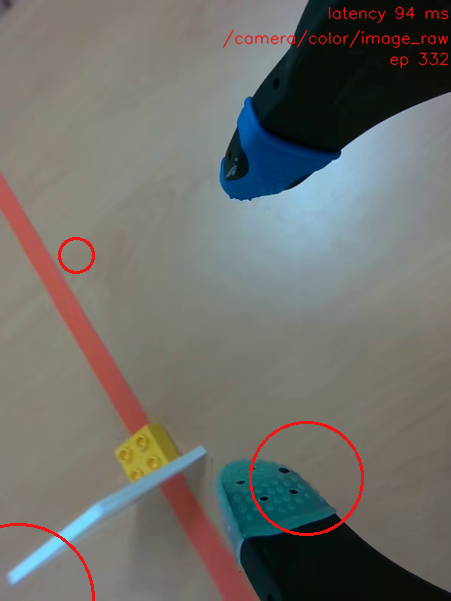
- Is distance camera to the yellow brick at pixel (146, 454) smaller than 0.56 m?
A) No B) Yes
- B
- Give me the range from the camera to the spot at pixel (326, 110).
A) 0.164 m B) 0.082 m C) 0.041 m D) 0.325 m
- B
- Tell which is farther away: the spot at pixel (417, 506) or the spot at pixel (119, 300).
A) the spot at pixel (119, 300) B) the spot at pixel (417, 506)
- A
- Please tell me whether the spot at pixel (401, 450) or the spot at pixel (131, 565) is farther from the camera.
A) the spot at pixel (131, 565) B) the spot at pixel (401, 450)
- A
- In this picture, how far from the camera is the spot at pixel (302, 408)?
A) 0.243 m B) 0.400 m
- A
